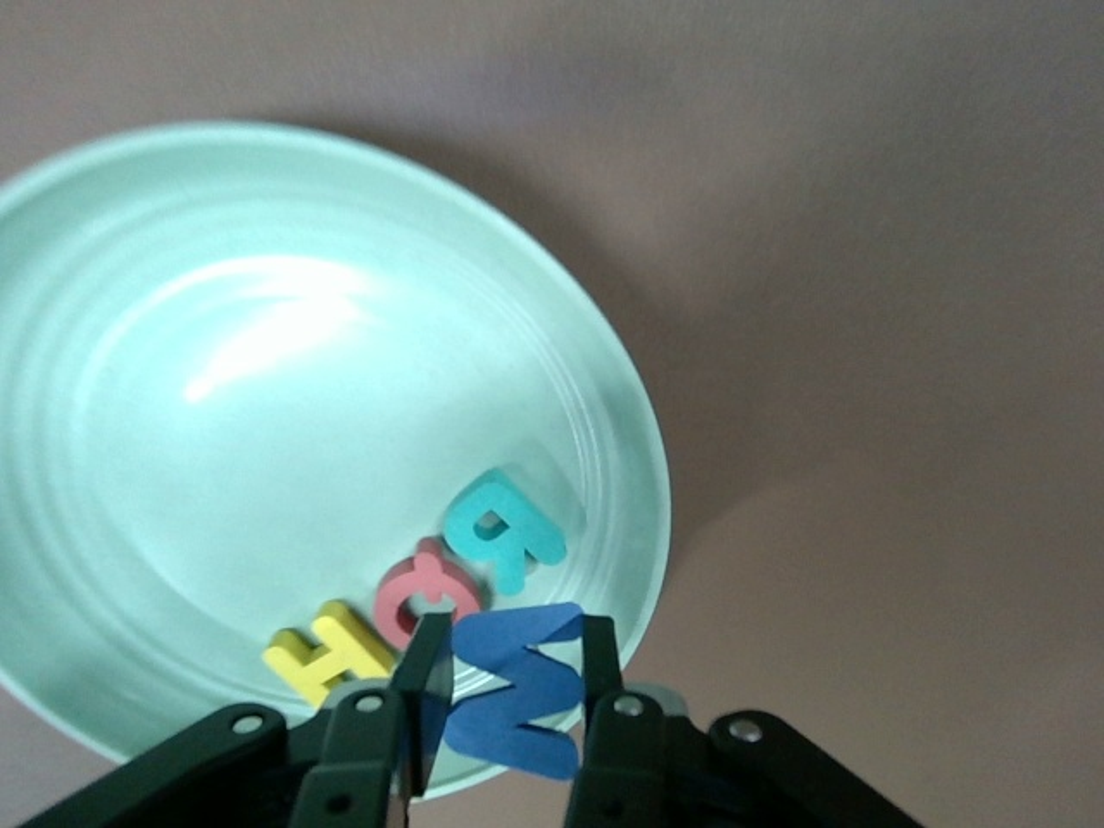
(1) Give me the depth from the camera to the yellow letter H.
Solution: 20.6 cm.
